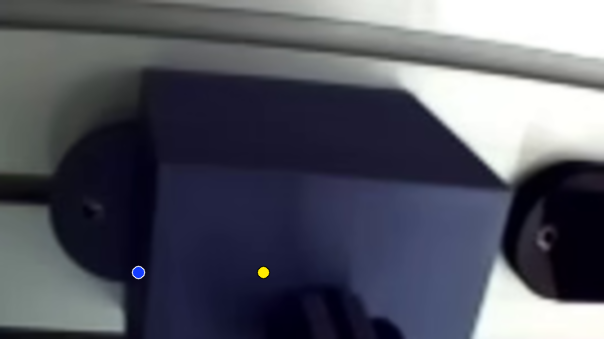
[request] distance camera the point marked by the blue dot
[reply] 0.193 m
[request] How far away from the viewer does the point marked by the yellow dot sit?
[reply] 0.175 m
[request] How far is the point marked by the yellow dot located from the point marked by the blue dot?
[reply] 0.034 m
